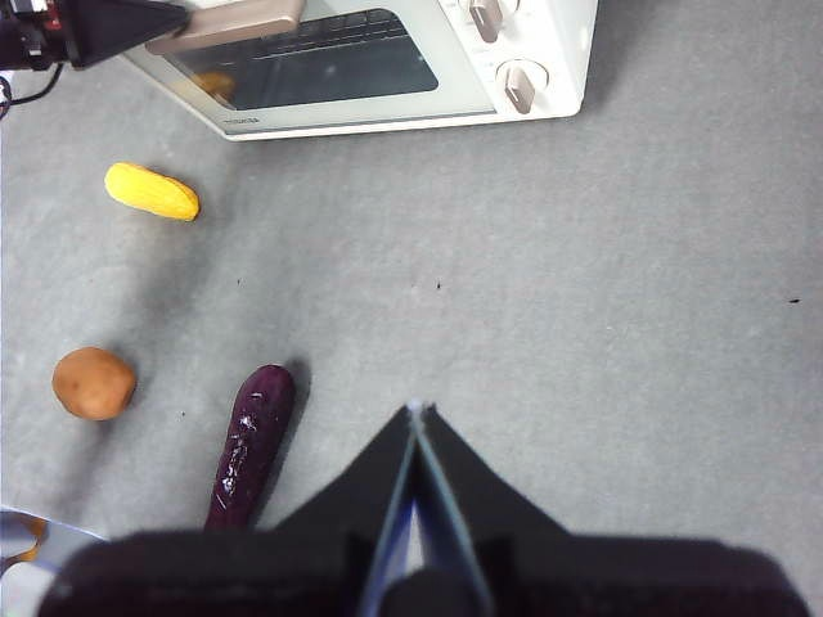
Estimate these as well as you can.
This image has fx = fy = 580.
the potato width across: 7.5 cm
more distant of the eggplant / the potato: The potato
